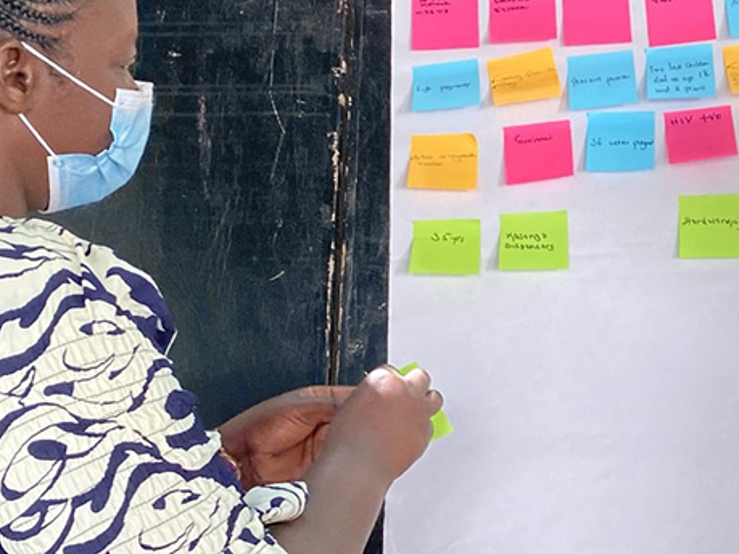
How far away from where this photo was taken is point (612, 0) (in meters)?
1.95

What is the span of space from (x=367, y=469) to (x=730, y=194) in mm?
690

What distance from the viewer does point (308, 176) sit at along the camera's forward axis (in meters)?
2.09

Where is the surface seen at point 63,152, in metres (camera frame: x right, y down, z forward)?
(-0.30, -0.13, 1.49)

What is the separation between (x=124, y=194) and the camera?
2154 millimetres

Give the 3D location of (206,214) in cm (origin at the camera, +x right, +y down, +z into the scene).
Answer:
(-23, -9, 212)

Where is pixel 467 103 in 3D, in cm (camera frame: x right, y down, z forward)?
(14, -24, 199)

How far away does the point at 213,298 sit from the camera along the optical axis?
210 cm

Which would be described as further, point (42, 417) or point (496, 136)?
point (496, 136)

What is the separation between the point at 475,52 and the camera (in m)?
2.01

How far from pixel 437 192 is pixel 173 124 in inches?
16.7

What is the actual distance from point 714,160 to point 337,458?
2.35 feet

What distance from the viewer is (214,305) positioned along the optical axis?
6.87ft

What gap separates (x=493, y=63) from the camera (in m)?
1.99

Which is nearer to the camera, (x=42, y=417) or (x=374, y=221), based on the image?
(x=42, y=417)

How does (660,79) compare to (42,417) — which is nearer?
(42,417)

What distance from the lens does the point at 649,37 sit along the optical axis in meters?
1.94

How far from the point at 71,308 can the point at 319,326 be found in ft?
2.59

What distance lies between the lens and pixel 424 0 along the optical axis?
2.04m

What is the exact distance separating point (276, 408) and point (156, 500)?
0.57m

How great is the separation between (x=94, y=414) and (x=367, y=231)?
32.9 inches
